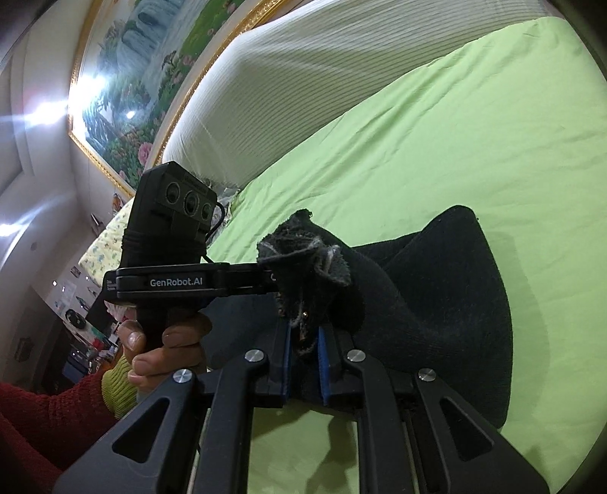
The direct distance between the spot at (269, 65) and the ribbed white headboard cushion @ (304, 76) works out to 9.3 cm.
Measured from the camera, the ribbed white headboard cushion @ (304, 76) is 45.8 cm away.
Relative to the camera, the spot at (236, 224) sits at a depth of 60.5 cm.
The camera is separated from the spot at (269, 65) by 44.8 cm.
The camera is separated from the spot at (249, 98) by 52.7 cm.
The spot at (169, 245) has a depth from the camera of 16.6 cm.
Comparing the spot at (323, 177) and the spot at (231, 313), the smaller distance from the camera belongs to the spot at (231, 313).
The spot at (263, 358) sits 7.5 cm from the camera.
